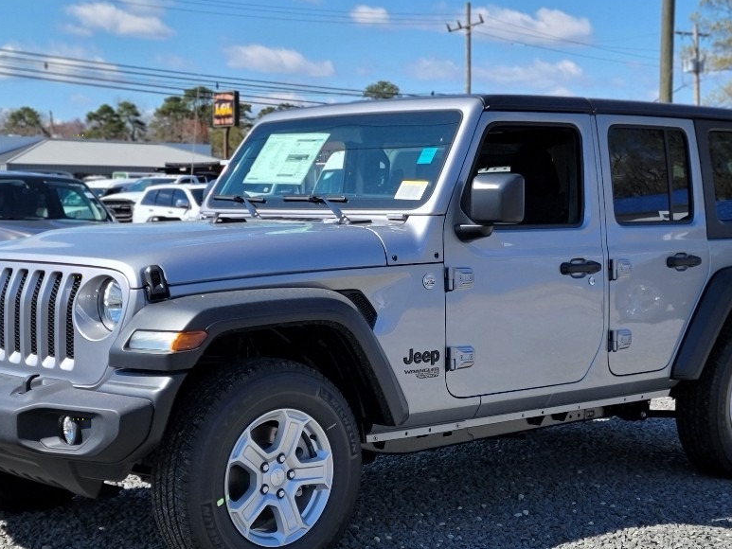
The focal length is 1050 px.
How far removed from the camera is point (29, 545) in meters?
4.41

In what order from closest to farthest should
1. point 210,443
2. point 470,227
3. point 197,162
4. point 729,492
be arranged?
1. point 210,443
2. point 470,227
3. point 729,492
4. point 197,162

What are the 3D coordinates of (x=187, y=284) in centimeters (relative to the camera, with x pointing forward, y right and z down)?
(374, -64, 4)

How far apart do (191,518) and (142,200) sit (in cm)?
2018

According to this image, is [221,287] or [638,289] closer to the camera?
[221,287]

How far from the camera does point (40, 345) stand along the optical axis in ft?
12.8

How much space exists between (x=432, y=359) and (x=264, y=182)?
1.37 meters

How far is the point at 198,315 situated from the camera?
357cm

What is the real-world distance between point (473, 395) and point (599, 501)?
112 centimetres

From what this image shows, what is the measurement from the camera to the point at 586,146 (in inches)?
200

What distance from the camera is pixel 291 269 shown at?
398 centimetres

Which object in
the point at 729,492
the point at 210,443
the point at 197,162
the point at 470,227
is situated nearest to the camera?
the point at 210,443

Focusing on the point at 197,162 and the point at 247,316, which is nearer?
the point at 247,316

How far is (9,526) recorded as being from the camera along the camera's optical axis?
4.64m

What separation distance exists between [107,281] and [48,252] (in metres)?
0.37

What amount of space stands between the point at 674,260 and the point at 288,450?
2.47 metres

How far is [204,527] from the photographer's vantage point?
3650 millimetres

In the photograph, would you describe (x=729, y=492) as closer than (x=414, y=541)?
No

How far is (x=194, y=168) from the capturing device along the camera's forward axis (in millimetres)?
49834

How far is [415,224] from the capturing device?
14.5 ft

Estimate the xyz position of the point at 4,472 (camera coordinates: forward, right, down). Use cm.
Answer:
(468, -163, 89)

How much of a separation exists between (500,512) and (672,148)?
2137 mm

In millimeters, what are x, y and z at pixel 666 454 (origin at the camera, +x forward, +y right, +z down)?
(6234, 1797, 1080)
